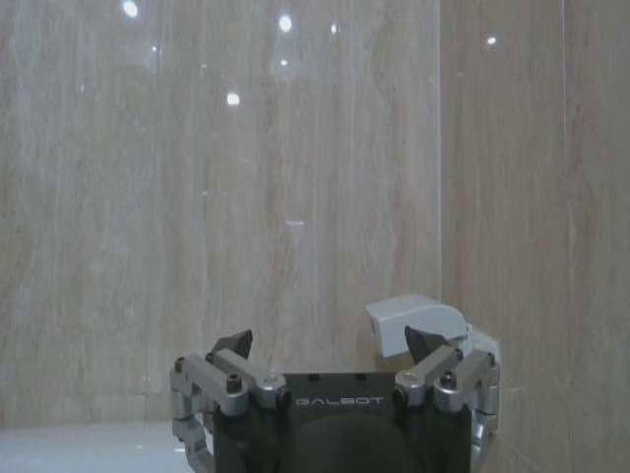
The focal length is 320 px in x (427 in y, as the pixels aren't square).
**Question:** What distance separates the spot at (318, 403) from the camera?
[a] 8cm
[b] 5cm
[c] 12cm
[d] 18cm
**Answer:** c

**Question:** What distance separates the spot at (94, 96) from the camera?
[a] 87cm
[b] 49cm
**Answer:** b

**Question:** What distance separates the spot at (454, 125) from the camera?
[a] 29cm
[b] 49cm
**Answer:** b

